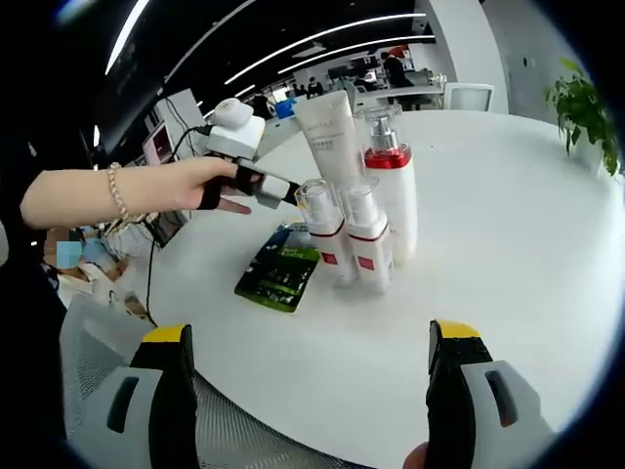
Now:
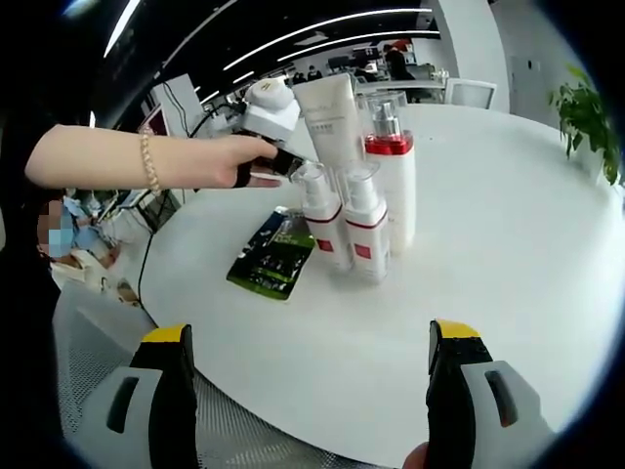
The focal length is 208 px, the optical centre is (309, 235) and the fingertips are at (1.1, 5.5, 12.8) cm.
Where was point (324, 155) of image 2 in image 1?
[326, 172]
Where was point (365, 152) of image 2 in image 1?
[365, 167]
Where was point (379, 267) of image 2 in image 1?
[383, 277]
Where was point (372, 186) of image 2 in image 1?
[372, 201]
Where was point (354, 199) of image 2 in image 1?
[356, 214]
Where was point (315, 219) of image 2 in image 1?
[319, 233]
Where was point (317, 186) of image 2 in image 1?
[320, 202]
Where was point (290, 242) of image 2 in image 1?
[296, 256]
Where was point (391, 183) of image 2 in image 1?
[391, 195]
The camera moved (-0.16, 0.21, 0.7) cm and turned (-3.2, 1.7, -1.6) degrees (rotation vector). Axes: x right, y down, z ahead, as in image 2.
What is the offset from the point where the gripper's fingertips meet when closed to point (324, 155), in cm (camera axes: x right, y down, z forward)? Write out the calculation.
In image 1: (326, 172)
Lens distortion: small
Corrected for the turn = (326, 172) rotated by (3.2, -1.7, 1.6) degrees = (322, 160)
Shift in y = 160 - 155 = 5 px, too small to triangulate
Estimated depth ~ 18.8 cm
Right of the camera ~ 1.4 cm
Down from the camera ~ -7.6 cm
Offset = (right, down, depth) - fingertips = (1.4, -7.6, 18.8) - (1.1, 5.5, 12.8) = (0.3, -13.1, 6.0) cm
Would closing now pinch that exact spot? no
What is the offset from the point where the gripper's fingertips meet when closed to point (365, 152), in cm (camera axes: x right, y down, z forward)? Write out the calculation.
In image 1: (365, 167)
Lens distortion: small
Corrected for the turn = (365, 167) rotated by (3.2, -1.7, 1.6) degrees = (362, 156)
Shift in y = 156 - 152 = 4 px, too small to triangulate
Estimated depth ~ 16.2 cm
Right of the camera ~ 4.8 cm
Down from the camera ~ -7.0 cm
Offset = (right, down, depth) - fingertips = (4.8, -7.0, 16.2) - (1.1, 5.5, 12.8) = (3.7, -12.5, 3.4) cm
Would closing now pinch that exact spot? no
